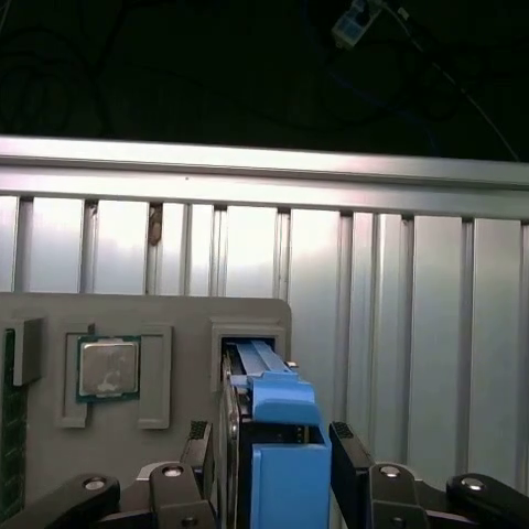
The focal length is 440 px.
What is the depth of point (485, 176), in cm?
28.0
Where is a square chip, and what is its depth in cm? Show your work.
Pixel: (108, 358)
Edge pixels: (107, 400), (109, 337)
Apparent size = sqrt((109 - 107)^2 + (400 - 337)^2) = 63 px
Real size: about 3.6 cm
Distance = focal length * real size / apparent size = 440 * 3.6 / 63 = 25.1 cm
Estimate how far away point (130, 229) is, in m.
0.270
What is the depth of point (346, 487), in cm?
11.9
